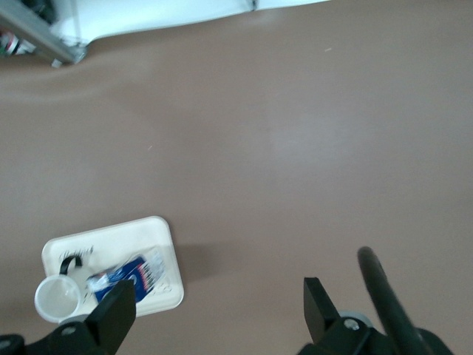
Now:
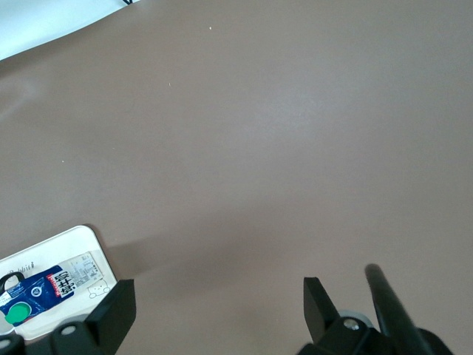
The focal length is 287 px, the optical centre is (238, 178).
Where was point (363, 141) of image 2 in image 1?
[449, 182]
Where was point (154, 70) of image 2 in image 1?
[263, 77]
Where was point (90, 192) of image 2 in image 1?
[171, 185]
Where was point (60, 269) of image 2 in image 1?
[144, 261]
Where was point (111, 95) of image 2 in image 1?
[214, 92]
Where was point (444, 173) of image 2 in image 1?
out of view
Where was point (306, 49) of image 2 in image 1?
[412, 87]
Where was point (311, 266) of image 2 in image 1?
hidden
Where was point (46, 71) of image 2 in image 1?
[152, 55]
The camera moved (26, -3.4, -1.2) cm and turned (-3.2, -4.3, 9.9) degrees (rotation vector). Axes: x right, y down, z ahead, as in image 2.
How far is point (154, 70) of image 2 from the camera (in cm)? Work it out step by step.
In image 1: (263, 77)
Lens distortion: small
With the camera's turn undone = (263, 77) rotated by (3.2, 4.3, -9.9) degrees = (266, 53)
Shift in x = 266 - 154 = 112 px
Pixels from centre = 266 - 238 = 28 px
Depth = (focal length × move right - pixels from centre × move ahead) / shift = (287 × 26 - 28 × (-1.2)) / 112 = (7462 - (-33.6)) / 112 = 7495.6 / 112 = 66.9 cm
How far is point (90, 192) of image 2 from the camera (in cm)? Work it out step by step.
In image 1: (171, 185)
Lens distortion: small
With the camera's turn undone = (171, 185) rotated by (3.2, 4.3, -9.9) degrees = (194, 178)
Shift in x = 194 - 90 = 104 px
Pixels from centre = 194 - 238 = -44 px
Depth = (focal length × move right - pixels from centre × move ahead) / shift = (287 × 26 - (-44) × (-1.2)) / 104 = (7462 - 52.8) / 104 = 7409.2 / 104 = 71.2 cm
